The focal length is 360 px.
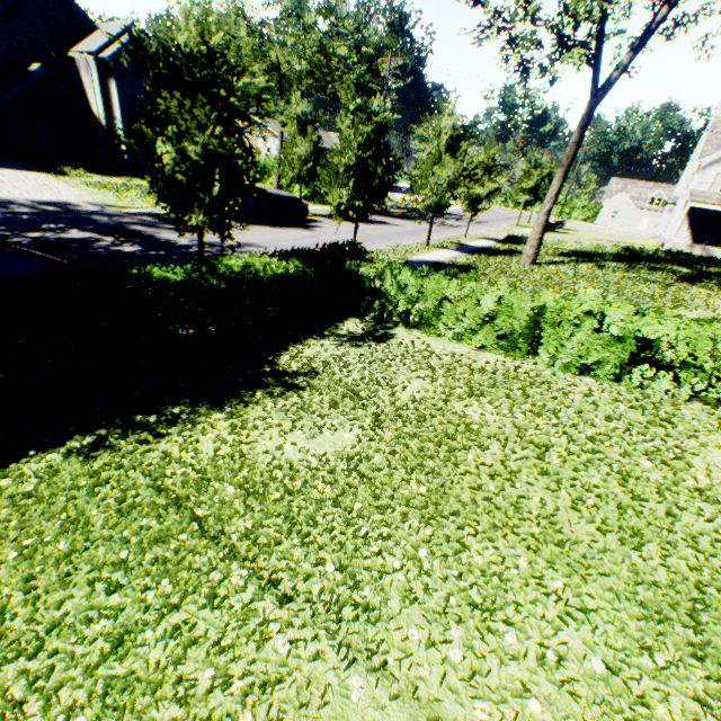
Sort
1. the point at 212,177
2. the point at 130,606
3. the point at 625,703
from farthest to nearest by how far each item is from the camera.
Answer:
1. the point at 212,177
2. the point at 130,606
3. the point at 625,703

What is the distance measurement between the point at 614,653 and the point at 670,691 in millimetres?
347

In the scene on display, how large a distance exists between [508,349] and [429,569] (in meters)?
5.83

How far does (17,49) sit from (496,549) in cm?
3956

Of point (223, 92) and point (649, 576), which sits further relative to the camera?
point (223, 92)

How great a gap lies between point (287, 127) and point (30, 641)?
28991 millimetres

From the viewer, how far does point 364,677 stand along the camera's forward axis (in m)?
2.69

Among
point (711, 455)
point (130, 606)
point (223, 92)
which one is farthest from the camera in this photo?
point (223, 92)

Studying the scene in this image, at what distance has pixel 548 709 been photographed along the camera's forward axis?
250 centimetres

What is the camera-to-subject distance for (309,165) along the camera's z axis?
24.9m

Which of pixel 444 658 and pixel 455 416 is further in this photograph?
pixel 455 416

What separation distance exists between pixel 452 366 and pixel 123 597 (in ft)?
20.9

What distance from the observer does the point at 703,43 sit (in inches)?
590

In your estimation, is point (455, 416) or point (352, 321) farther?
point (352, 321)

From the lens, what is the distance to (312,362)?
7.54 m

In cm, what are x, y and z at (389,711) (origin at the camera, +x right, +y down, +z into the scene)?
(20, 244, 251)

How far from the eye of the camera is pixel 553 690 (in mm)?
2604

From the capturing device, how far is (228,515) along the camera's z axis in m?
3.90

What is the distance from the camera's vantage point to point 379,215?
33.4 m

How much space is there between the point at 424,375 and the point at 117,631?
572 cm

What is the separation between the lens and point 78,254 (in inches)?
498

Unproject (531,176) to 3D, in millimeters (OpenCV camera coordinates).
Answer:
(17473, -18857, 36906)

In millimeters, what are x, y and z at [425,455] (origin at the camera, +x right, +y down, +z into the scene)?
(908, 1334, 5051)
